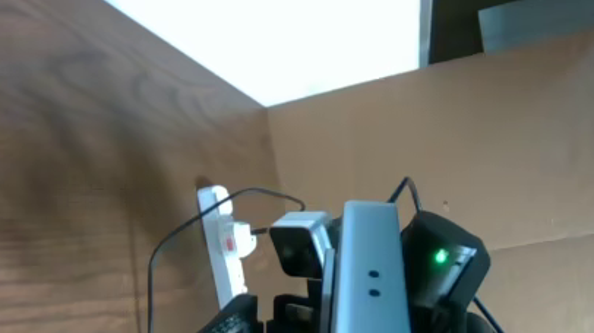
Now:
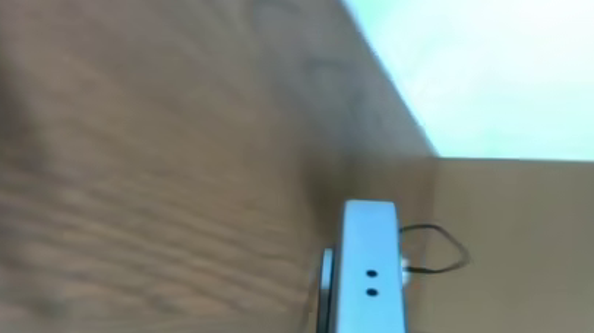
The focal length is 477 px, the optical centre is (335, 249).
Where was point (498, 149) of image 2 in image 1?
[316, 84]
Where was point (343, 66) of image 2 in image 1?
[102, 51]
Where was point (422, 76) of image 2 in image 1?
[204, 35]
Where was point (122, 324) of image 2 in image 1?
out of view
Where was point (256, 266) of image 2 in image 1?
[70, 293]
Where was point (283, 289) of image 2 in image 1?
[116, 303]
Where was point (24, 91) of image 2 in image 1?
out of view
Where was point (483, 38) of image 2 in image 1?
out of view
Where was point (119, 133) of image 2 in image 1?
out of view
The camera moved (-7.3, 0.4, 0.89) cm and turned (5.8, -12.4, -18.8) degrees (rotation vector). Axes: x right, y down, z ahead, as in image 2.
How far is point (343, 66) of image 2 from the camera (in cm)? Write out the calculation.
Match in image 1: (102, 51)
Lens distortion: small
Without the rotation = (102, 51) rotated by (-5.8, 12.4, 18.8) degrees = (283, 73)
Parallax in x = 283 - 343 = -60 px
Pixels from centre = 283 - 335 = -52 px
Depth = (focal length * move right - pixels from centre * move ahead) / parallax = (477 * (-7.3) - (-52) * 0.89) / (-60) = (-3482.1 - (-46.28)) / (-60) = -3435.82 / (-60) = 57.3 cm
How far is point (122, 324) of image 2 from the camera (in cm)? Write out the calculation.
Match in image 1: out of view, so can't triangulate
Depth by eye ≈ 29.6 cm
